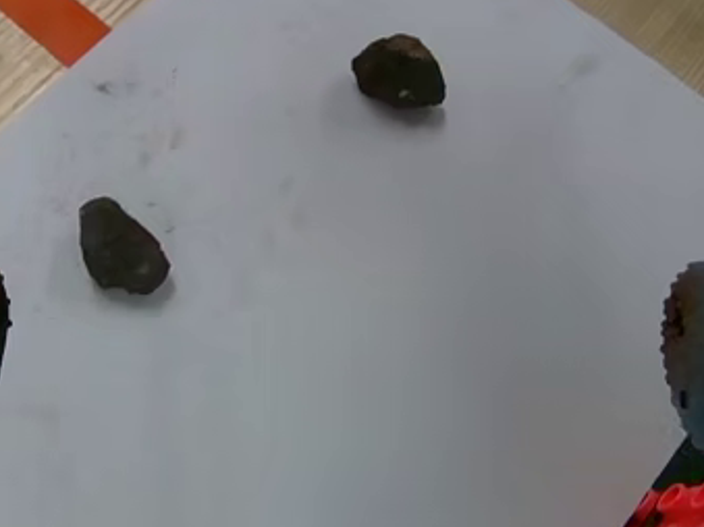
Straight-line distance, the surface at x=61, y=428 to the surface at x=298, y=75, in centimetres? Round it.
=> 13
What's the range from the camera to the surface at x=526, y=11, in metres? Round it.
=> 0.28
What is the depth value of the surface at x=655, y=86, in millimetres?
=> 283
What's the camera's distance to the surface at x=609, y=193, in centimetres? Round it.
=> 27
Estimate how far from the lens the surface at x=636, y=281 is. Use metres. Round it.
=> 0.26
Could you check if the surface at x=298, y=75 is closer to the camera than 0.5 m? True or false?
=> true
